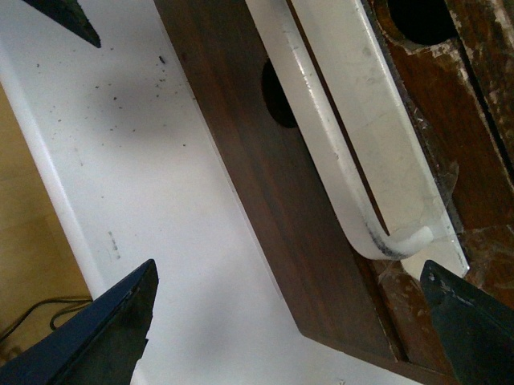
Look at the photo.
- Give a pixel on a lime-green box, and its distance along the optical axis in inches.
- This image doesn't seem to have a lime-green box in it.
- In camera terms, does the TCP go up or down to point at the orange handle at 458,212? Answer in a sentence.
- I don't see the orange handle anywhere in the frame.
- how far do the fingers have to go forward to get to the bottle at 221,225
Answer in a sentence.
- This photo doesn't show any bottle.
